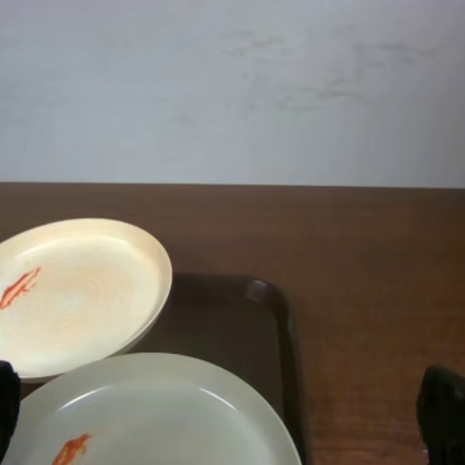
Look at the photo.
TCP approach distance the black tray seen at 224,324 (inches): 8.6
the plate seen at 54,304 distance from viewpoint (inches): 14.3
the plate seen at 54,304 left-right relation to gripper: left
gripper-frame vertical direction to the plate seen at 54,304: down
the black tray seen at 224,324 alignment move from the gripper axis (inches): right by 0.2, down by 5.9
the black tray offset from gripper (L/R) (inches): right by 0.2
